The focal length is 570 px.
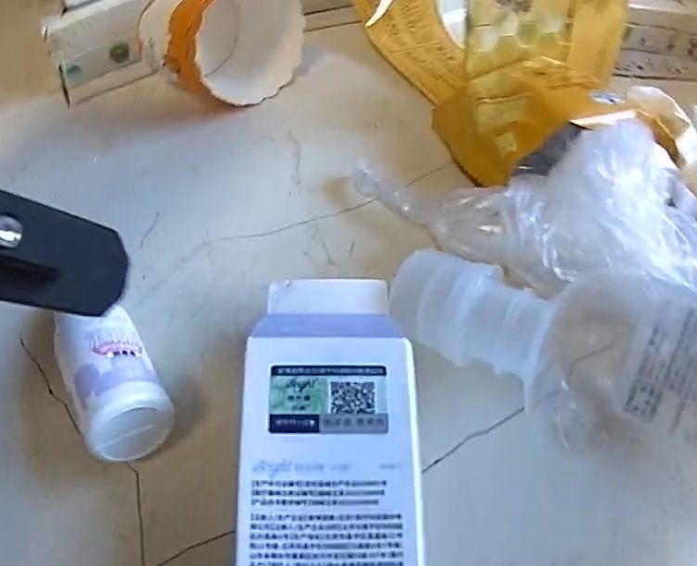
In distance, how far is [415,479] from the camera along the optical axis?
0.104m

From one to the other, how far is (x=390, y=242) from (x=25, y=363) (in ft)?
0.413

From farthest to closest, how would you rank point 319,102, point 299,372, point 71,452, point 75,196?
point 319,102
point 75,196
point 71,452
point 299,372

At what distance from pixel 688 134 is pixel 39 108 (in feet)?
0.961

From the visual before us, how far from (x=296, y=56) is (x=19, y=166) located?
132 millimetres

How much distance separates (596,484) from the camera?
136 mm

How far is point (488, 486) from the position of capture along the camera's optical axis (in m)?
0.136

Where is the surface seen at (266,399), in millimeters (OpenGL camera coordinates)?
(-17, -23, -112)

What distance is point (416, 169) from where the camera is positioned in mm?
210

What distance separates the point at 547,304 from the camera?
13.9 centimetres

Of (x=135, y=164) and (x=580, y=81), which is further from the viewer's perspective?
(x=135, y=164)

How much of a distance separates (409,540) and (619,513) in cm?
7.2

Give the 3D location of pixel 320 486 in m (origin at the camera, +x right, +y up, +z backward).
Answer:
(-0.005, -0.039, -0.103)

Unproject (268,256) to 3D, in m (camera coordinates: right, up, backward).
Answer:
(-0.026, 0.009, -0.184)

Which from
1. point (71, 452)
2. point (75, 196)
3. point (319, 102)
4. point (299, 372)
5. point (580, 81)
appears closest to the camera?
point (299, 372)

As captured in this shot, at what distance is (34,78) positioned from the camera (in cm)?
28.0

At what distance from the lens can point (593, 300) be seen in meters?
0.138

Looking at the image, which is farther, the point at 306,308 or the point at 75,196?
the point at 75,196

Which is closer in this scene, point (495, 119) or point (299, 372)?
point (299, 372)

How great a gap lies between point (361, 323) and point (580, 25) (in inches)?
6.60

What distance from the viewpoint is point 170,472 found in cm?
13.9

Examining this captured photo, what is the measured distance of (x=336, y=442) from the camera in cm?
10.8

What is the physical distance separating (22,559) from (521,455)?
0.142 meters
